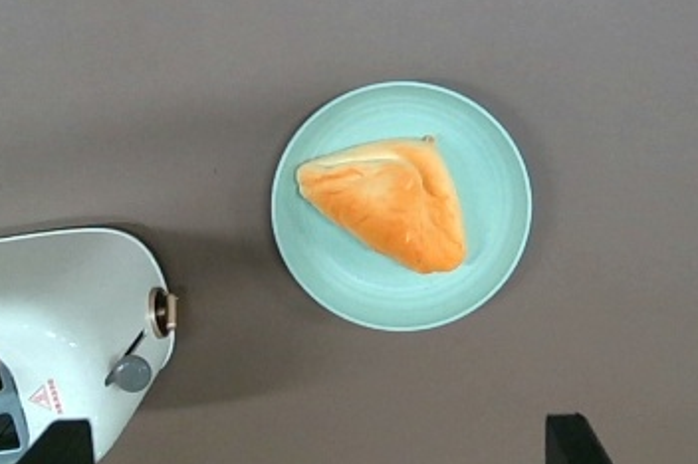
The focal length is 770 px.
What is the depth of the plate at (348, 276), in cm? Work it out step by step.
True span ≈ 20.2 cm
Edge pixels: (272, 206), (530, 206)
Span in the image = 530 - 272 = 258 px
Depth = focal length · true span / span in the image = 770 · 20.2 / 258 = 60.3 cm
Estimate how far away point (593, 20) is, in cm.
58.4
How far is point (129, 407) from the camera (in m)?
0.522
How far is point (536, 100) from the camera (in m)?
0.597
